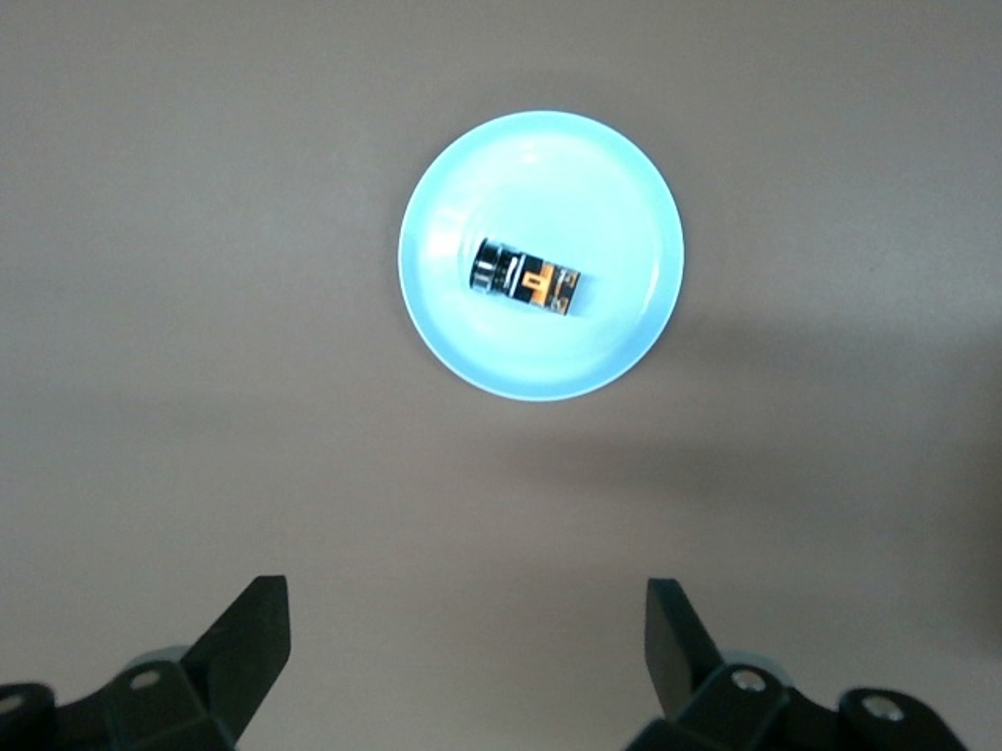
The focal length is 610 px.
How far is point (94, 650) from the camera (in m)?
0.480
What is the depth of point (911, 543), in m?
0.432
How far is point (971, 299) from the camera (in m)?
0.403
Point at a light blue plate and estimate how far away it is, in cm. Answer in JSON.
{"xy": [555, 186], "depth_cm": 40.1}
